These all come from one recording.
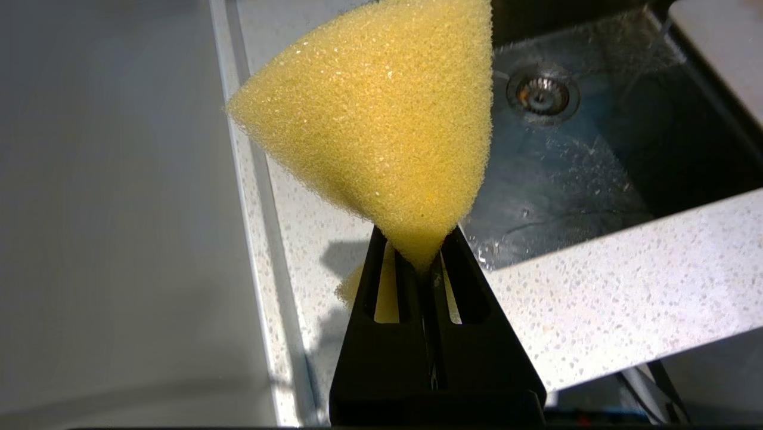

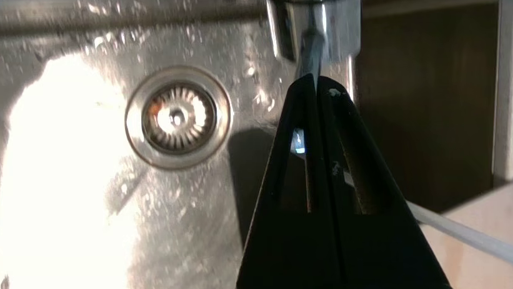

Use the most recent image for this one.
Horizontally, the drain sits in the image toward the left.
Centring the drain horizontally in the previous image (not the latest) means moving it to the left.
